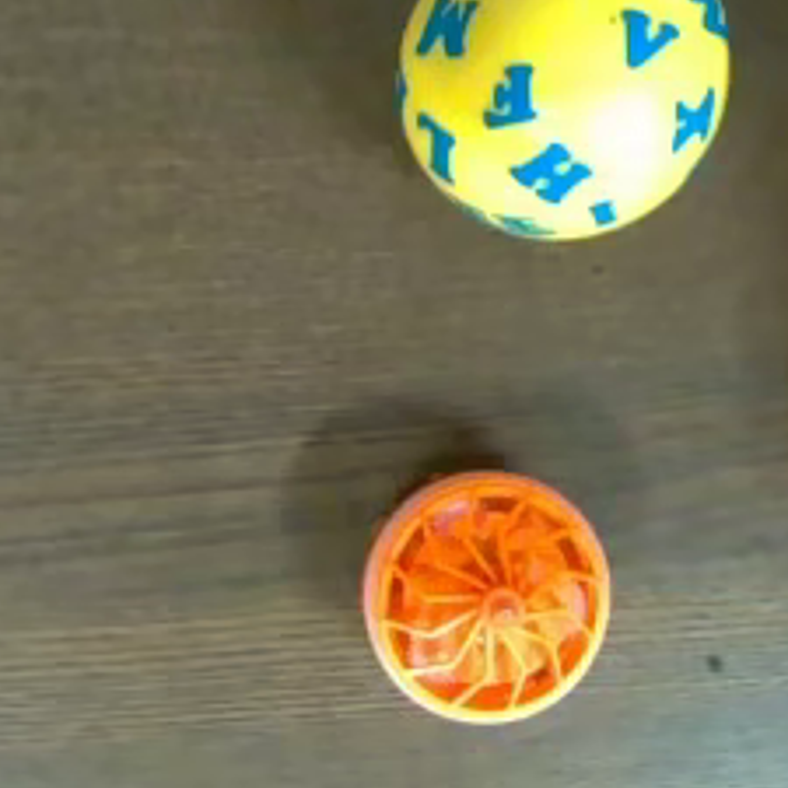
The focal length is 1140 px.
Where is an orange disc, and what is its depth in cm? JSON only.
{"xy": [492, 597], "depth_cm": 23.2}
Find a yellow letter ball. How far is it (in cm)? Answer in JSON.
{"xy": [565, 75], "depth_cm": 20.5}
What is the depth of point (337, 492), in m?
0.258
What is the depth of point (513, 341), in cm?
26.5
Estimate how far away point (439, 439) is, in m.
0.261
